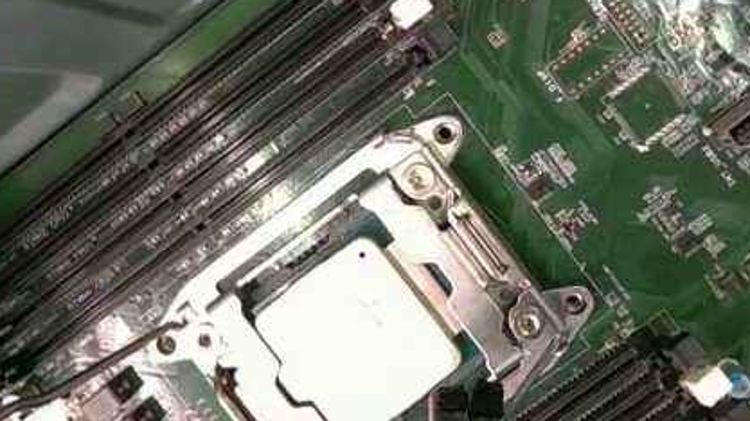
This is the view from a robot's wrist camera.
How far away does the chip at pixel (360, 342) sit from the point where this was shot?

0.179 m

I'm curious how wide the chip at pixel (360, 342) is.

0.042 m

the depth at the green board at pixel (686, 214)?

0.183 m

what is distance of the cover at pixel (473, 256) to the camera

0.180 m

